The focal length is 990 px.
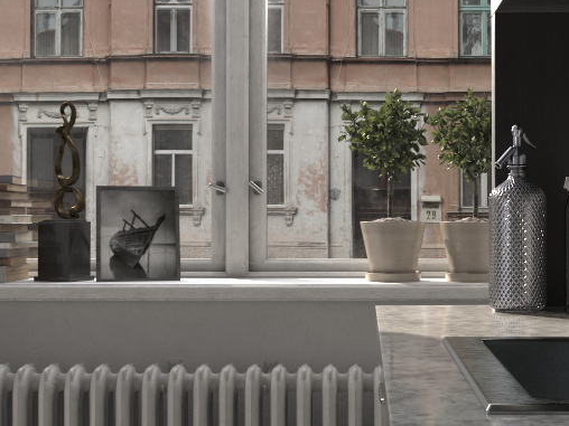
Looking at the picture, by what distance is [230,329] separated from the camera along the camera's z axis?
2629 millimetres

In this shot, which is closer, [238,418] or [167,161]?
[238,418]

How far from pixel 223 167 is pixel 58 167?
0.45 meters

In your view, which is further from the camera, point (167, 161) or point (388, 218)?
point (167, 161)

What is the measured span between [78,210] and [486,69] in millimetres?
1203

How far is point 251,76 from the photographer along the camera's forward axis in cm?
284

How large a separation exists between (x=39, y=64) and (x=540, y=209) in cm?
167

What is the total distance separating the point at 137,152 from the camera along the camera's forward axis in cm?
289

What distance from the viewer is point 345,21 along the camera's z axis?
9.32 ft

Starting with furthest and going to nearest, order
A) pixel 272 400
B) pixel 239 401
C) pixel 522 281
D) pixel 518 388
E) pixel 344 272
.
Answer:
pixel 344 272, pixel 239 401, pixel 272 400, pixel 522 281, pixel 518 388

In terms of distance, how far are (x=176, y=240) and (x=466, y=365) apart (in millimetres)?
1684

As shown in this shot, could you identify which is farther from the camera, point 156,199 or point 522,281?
point 156,199

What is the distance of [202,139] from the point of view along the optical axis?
2.88 m

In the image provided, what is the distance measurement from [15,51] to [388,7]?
108cm

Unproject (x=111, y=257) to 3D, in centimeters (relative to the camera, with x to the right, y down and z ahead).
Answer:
(-46, 12, 269)

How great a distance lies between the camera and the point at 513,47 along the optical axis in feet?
6.30

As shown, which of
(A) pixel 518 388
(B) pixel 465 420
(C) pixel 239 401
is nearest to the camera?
(B) pixel 465 420

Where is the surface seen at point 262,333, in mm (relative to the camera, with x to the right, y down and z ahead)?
(-56, 317, 2623)

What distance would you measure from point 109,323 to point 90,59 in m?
0.78

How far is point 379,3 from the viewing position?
2.83 metres

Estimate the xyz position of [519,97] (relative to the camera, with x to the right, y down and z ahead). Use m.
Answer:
(0.46, -0.23, 1.92)

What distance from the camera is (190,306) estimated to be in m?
2.64

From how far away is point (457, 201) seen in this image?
2814 mm
